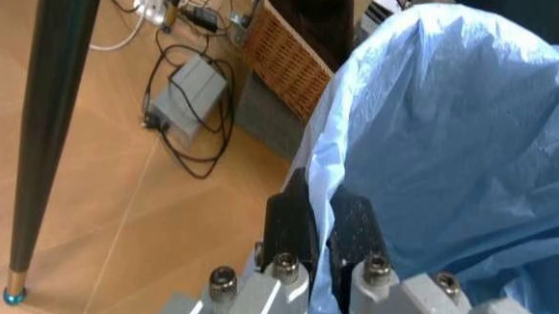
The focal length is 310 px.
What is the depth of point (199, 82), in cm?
104.0
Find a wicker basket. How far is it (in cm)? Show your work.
Position in the image: (278, 53)
Edge pixels: (262, 78), (305, 41)
Size in the image = √((305 − 262)² + (78 − 41)²) = 57 px
True size ≈ 18.1 cm
Distance = focal length × true size ÷ size in the image = 310 × 18.1 ÷ 57 = 98.4 cm
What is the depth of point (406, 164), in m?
0.19
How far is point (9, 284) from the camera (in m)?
0.58
